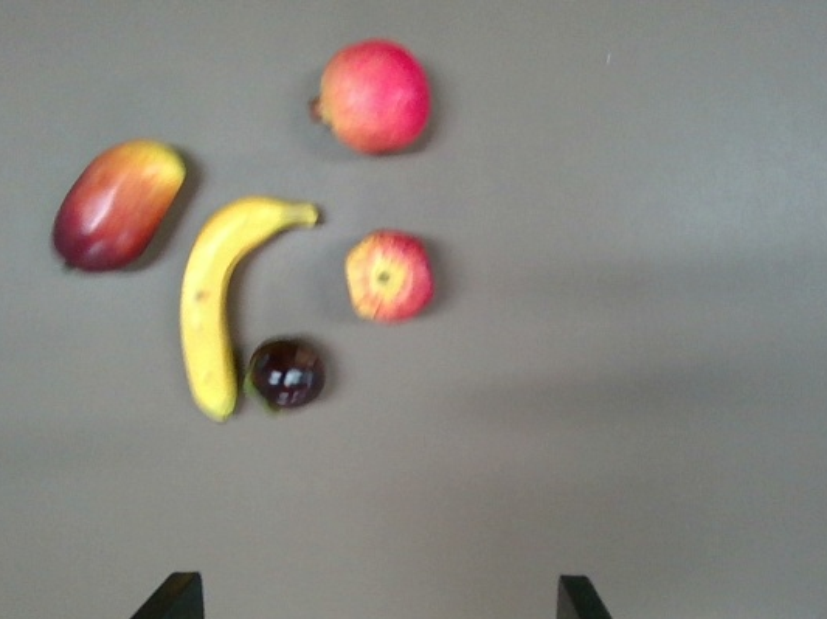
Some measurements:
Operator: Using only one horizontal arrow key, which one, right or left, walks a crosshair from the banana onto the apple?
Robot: right
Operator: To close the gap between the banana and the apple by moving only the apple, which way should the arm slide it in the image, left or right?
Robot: left
